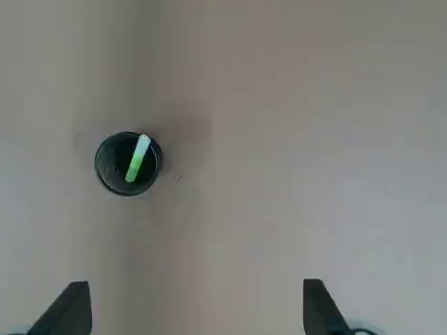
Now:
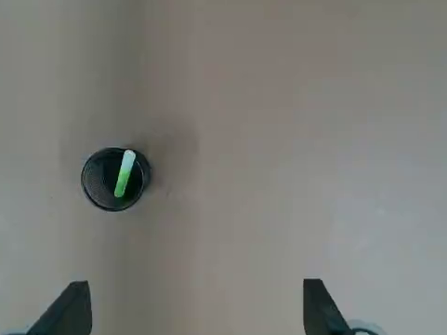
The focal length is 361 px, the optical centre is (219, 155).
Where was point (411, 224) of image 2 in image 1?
[421, 218]
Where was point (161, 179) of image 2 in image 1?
[172, 165]
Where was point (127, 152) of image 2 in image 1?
[142, 136]
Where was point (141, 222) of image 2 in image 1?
[152, 208]
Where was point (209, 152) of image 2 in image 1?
[222, 139]
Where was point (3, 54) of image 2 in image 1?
[15, 33]
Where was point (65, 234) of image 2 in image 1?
[75, 218]
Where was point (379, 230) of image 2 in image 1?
[389, 222]
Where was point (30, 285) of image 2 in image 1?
[38, 268]
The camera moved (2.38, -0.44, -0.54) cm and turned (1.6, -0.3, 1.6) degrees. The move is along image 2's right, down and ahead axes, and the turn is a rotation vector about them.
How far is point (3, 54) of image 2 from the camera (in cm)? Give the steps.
Same point in image 1: (15, 33)
Lens distortion: small
With the camera's turn undone = (15, 33) rotated by (-1.6, 0.3, -1.6) degrees = (16, 50)
Parallax in x = 16 - 3 = 13 px
Pixels from centre = 16 - 219 = -203 px
Depth = (focal length * move right - pixels from centre * move ahead) / parallax = (361 * 2.38 - (-203) * (-0.54)) / 13 = (859.18 - 109.62) / 13 = 749.56 / 13 = 57.7 cm
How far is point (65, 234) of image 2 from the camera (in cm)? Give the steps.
Same point in image 1: (75, 218)
Lens distortion: small
With the camera's turn undone = (75, 218) rotated by (-1.6, 0.3, -1.6) degrees = (78, 232)
Parallax in x = 78 - 65 = 13 px
Pixels from centre = 78 - 219 = -141 px
Depth = (focal length * move right - pixels from centre * move ahead) / parallax = (361 * 2.38 - (-141) * (-0.54)) / 13 = (859.18 - 76.14) / 13 = 783.04 / 13 = 60.2 cm
